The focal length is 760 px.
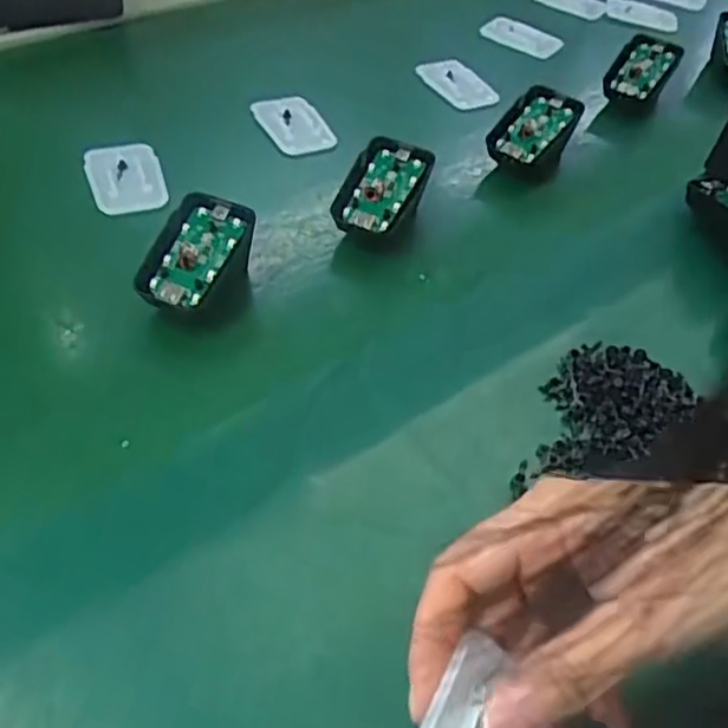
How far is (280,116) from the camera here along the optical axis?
0.539m

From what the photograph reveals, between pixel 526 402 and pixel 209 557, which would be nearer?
pixel 209 557

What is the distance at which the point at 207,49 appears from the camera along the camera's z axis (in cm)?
63.5

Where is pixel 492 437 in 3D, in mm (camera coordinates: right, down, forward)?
(62, 36, 369)

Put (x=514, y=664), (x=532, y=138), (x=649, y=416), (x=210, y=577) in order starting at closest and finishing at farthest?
(x=514, y=664) → (x=210, y=577) → (x=649, y=416) → (x=532, y=138)

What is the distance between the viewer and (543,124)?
530 millimetres

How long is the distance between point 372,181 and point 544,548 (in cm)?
29.0

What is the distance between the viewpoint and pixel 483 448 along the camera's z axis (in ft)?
1.193

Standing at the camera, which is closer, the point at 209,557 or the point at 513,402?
the point at 209,557

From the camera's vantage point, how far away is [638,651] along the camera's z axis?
21.4cm

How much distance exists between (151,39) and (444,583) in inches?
21.43

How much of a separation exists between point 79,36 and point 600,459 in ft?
1.663

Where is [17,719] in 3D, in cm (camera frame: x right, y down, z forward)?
(-12.1, 12.4, 26.6)

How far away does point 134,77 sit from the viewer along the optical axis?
63.6cm

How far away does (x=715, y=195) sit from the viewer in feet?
1.589

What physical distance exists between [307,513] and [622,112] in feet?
1.443

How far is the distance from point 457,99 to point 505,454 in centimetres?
34.8

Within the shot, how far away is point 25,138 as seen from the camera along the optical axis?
0.649 metres

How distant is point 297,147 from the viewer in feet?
1.726

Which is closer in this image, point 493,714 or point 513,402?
point 493,714

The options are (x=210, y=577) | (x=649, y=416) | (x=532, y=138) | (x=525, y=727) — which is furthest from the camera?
(x=532, y=138)

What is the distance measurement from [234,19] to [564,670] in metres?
0.581

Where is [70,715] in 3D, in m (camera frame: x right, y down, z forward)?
(-0.104, 0.125, 0.270)
